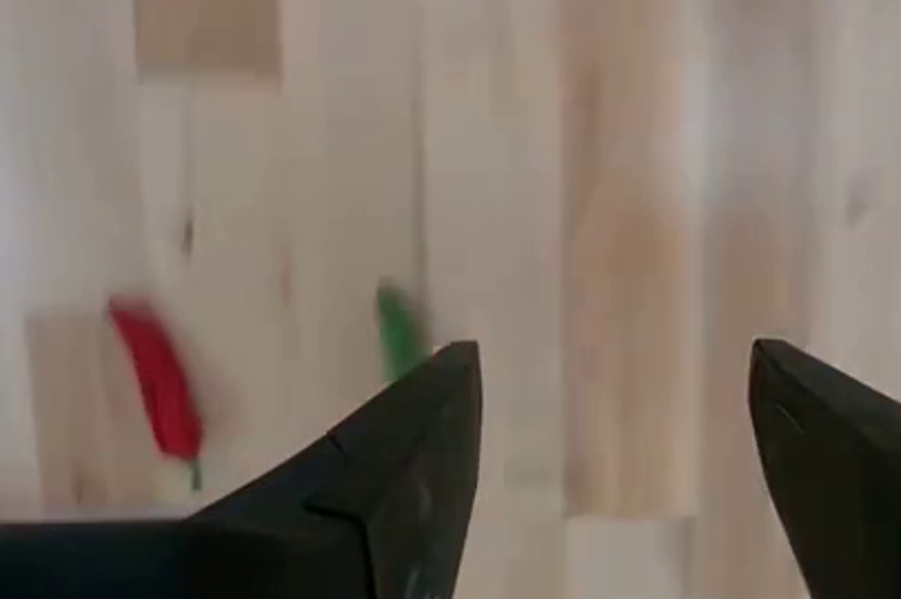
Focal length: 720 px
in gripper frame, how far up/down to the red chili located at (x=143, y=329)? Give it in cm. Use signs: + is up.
-4.7
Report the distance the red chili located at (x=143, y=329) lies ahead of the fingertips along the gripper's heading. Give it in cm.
10.9
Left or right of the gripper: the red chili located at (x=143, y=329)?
left
